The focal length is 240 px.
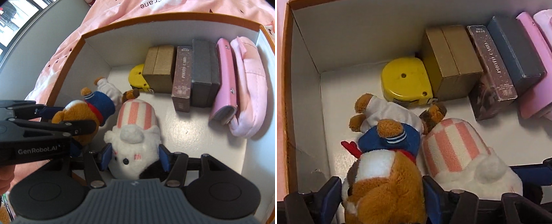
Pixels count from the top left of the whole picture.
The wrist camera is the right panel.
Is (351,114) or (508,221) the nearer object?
(508,221)

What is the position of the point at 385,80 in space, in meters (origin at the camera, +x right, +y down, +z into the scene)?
(-0.027, -0.031, 0.234)

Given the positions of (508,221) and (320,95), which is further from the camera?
(320,95)

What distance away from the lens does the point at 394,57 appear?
0.259 meters

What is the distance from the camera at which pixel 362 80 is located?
252 mm

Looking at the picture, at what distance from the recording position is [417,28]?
223mm

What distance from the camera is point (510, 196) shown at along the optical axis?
0.095 m

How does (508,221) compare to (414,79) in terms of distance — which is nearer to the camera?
(508,221)

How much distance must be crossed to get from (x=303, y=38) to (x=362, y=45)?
0.059 meters

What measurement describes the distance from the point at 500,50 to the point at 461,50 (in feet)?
0.120

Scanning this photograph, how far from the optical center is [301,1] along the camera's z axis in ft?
0.513

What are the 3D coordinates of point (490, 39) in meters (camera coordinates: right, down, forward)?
(0.073, -0.068, 0.215)

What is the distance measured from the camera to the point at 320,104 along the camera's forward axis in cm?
22.9

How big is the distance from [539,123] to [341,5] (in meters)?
0.232

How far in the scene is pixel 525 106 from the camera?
0.230 metres

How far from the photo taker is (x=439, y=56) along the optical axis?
0.678ft

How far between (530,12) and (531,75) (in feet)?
0.251

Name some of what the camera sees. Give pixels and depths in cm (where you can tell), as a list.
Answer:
- yellow tape measure [405,82]: 23.5 cm
- dark grey box [516,49]: 20.0 cm
- pink case [549,89]: 19.8 cm
- brown card box [493,69]: 20.4 cm
- white plush [460,160]
- open orange-rimmed white box [304,53]
